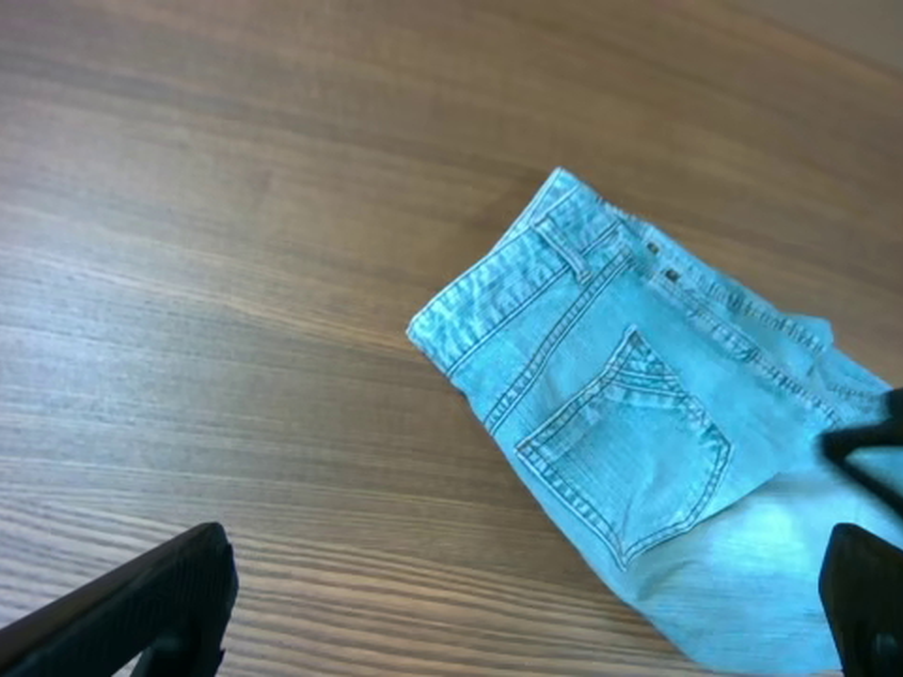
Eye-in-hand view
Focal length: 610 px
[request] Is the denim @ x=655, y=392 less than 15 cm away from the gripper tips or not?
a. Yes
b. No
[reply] b
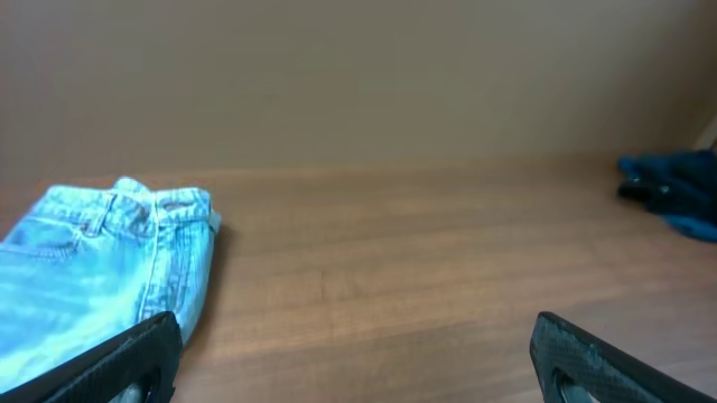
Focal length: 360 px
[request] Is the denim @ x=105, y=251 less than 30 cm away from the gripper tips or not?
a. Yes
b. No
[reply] b
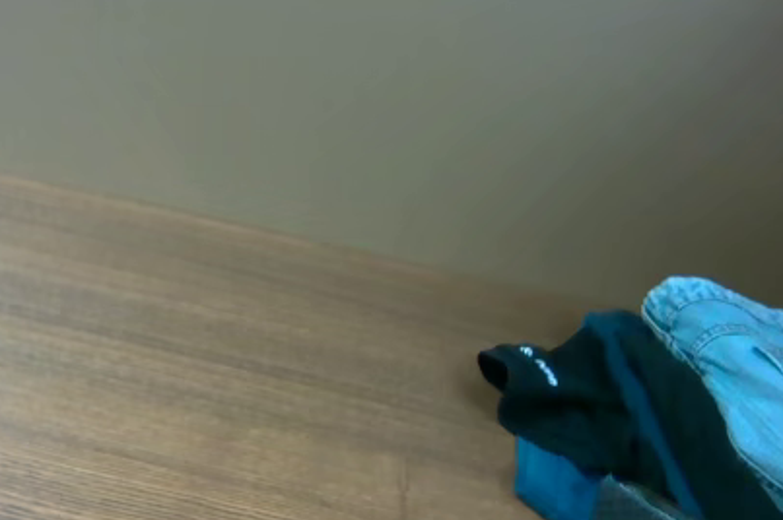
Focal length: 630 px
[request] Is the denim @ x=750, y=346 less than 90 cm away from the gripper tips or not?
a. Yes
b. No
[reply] a
